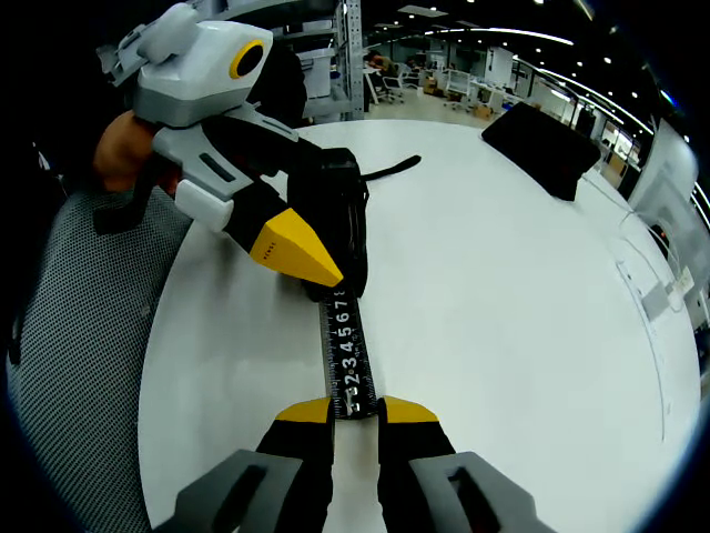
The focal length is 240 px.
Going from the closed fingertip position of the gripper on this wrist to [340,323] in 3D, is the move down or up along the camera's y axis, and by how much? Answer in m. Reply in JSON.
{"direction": "up", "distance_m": 0.036}

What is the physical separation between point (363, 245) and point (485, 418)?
13.7 cm

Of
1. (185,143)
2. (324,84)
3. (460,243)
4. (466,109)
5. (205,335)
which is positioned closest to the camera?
(185,143)

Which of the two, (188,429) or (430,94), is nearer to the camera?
(188,429)

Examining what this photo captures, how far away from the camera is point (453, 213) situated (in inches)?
8.61

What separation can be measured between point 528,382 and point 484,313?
63 mm

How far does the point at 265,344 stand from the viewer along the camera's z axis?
150 millimetres

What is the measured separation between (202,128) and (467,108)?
4.25 meters

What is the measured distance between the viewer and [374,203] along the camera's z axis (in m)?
0.23

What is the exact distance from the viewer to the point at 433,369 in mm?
136

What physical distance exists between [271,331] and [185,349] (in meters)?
0.08

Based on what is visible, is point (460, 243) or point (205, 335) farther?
point (460, 243)

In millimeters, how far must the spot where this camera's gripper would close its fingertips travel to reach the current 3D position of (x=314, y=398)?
32

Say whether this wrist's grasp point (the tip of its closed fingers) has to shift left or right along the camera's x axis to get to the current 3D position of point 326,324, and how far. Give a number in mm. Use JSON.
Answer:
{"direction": "left", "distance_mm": 24}

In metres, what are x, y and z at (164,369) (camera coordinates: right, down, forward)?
(-0.159, 0.072, 0.134)

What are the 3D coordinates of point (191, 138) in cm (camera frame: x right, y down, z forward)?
(-9.4, -8.1, 8.9)

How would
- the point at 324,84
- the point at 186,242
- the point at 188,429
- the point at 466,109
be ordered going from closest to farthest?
the point at 188,429
the point at 186,242
the point at 324,84
the point at 466,109

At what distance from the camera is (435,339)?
0.485 ft

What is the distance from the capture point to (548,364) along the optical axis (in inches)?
4.96

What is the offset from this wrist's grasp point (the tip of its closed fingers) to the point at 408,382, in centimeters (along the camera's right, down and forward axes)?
(2.7, 0.0, 0.7)

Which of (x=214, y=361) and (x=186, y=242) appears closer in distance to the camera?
(x=214, y=361)

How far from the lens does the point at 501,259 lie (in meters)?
0.18

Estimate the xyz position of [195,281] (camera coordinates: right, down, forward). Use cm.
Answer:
(-15.5, 0.0, 18.6)

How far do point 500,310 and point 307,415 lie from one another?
6.01 inches

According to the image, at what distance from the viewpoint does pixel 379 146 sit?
32.4 centimetres

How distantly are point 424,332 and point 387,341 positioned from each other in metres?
0.03

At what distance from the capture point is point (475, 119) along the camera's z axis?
2.56 m
